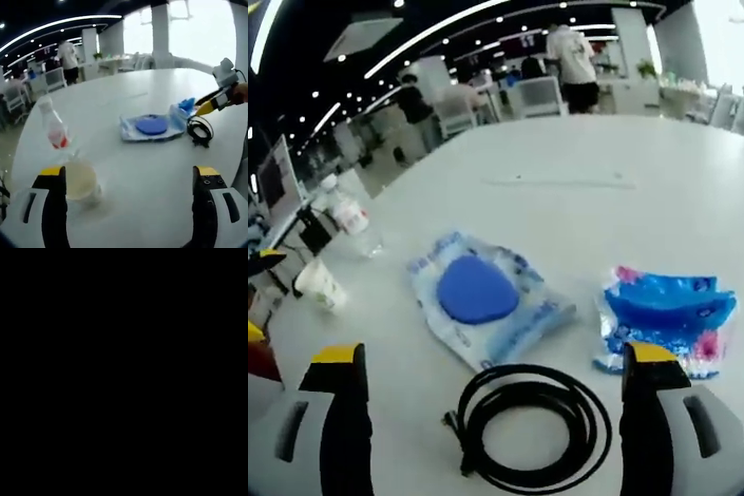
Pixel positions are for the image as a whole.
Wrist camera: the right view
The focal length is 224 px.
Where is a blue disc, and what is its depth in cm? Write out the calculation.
Location: (482, 297)
Endpoints: (450, 318), (498, 269)
Span in pixels = √((498 - 450)² + (318 - 269)²) = 69 px
True span ≈ 7.7 cm
Distance = focal length · true span / span in pixels = 224 · 7.7 / 69 = 25.0 cm
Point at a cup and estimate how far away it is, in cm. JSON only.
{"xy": [321, 283], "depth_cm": 27.2}
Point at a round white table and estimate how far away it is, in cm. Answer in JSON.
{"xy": [656, 178], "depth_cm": 31.5}
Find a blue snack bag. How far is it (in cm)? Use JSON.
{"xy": [665, 317], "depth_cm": 13.9}
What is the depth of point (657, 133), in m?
0.467
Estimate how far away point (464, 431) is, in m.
0.132
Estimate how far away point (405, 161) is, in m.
4.131
